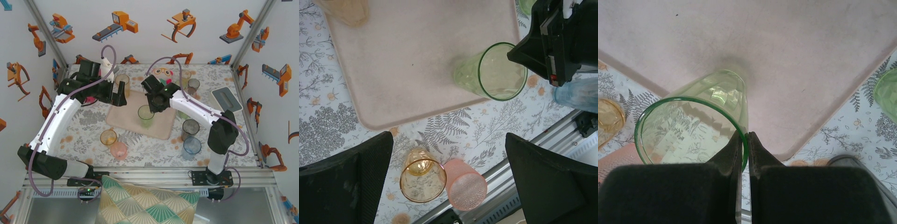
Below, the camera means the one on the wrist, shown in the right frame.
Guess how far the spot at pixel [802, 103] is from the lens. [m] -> 0.27 m
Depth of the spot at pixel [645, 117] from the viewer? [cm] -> 13 cm
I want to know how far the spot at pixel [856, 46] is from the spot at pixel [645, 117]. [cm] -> 25 cm
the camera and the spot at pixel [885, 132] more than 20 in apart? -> no
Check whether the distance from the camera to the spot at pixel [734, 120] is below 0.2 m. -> yes
